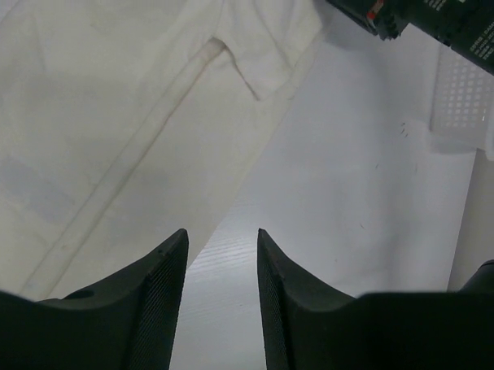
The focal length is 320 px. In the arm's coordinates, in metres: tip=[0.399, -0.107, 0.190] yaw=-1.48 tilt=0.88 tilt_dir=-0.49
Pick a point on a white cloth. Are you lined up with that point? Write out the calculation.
White cloth: at (84, 84)
Going straight down, the gripper lands at: (122, 185)
Error right in the picture ≈ -0.027 m
Error up in the picture ≈ 0.086 m
Picture right, in the arm's axes = (cos(yaw), sin(yaw)) = (cos(-1.48), sin(-1.48)) = (0.091, -0.996)
Picture up, in the arm's axes = (-sin(yaw), cos(yaw)) = (0.996, 0.091)
Move = error right * picture right + error up * picture up = -0.027 * (0.091, -0.996) + 0.086 * (0.996, 0.091) = (0.083, 0.035) m
Goal = tip + move = (0.399, -0.107) + (0.083, 0.035) = (0.482, -0.072) m
Distance to move = sqrt(0.083^2 + 0.035^2) = 0.090 m
Lined up (within 0.02 m)? 0.090 >= 0.02, so no
